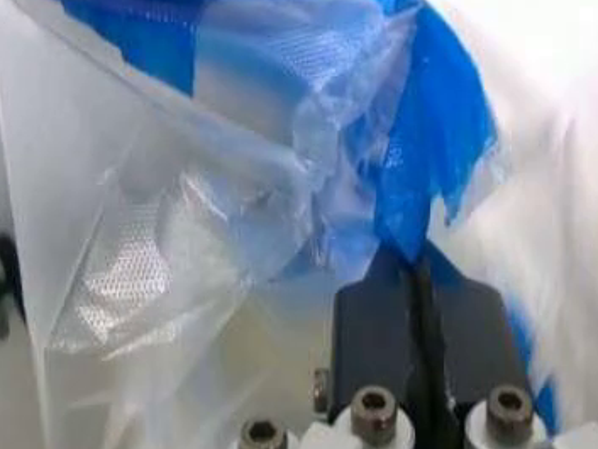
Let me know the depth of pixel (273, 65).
147 millimeters
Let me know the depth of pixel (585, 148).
424 millimeters
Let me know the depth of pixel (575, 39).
369 millimeters
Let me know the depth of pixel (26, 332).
222 millimeters
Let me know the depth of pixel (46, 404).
235 millimeters
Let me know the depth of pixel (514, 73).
359 millimeters
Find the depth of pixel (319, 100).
141 millimeters
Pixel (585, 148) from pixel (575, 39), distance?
84 millimeters
